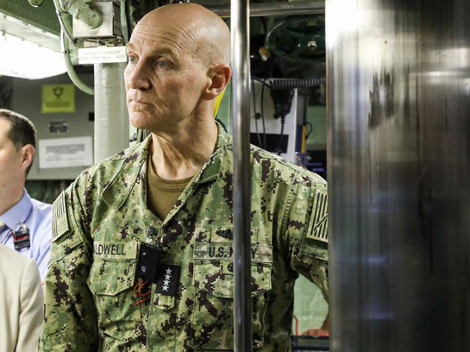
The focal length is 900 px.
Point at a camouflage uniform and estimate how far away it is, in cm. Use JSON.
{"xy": [186, 243], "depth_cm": 163.2}
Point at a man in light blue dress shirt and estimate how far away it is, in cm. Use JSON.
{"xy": [10, 185], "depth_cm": 232.8}
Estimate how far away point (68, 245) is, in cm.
168.3
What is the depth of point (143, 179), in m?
1.68
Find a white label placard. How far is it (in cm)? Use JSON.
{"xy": [65, 152], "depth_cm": 346.4}
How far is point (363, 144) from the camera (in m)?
1.05
